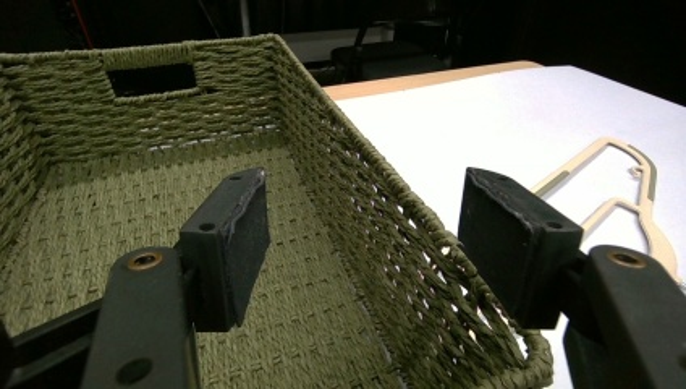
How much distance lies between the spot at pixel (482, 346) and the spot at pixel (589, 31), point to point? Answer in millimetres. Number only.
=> 1346
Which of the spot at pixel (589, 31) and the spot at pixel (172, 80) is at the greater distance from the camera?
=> spot at pixel (172, 80)
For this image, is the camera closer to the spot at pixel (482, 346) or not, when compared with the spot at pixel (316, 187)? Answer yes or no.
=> Yes.
